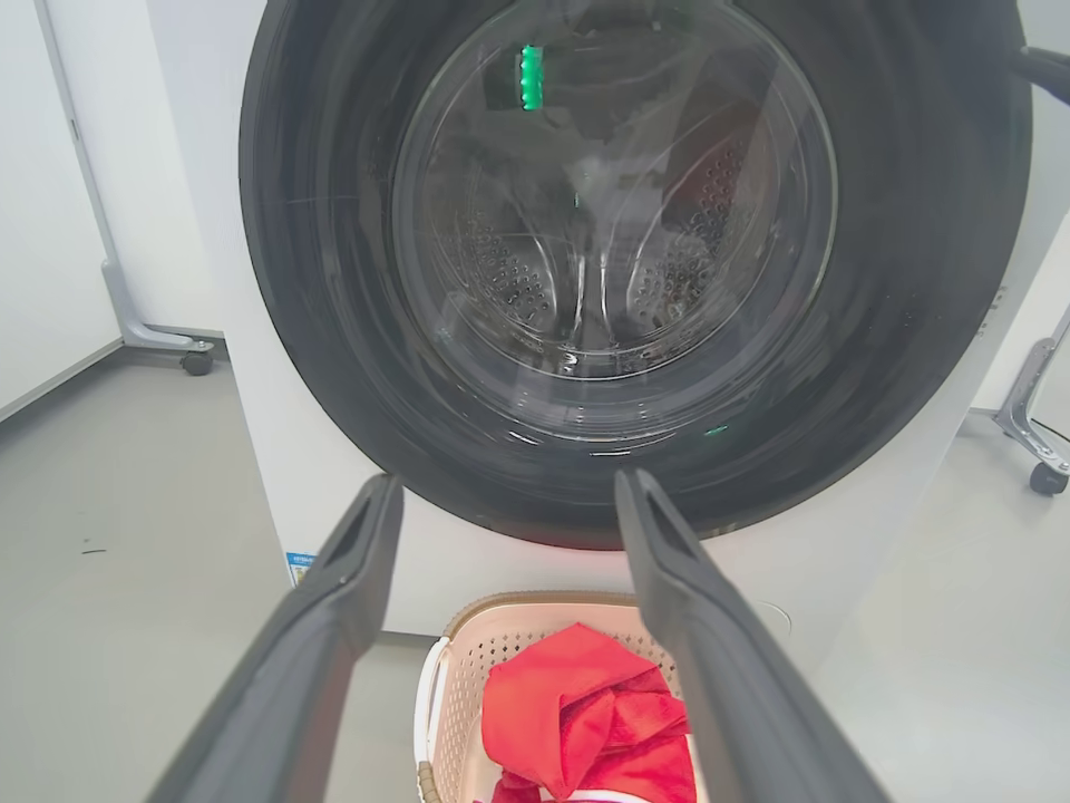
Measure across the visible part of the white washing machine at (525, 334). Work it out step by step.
Physical size ~ 54.7 cm
Endpoints: (227, 334), (999, 334)
Size in the image = 999 - 227 = 772 px
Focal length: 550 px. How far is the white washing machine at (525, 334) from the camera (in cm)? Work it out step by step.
Depth = focal length * physical size / size in the image = 550 * 54.7 / 772 = 39.0 cm
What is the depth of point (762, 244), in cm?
36.1
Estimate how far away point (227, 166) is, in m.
0.354
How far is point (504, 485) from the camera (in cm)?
42.2
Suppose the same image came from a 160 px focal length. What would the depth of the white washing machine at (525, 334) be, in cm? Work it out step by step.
Depth = focal length * physical size / size in the image = 160 * 54.7 / 772 = 11.3 cm
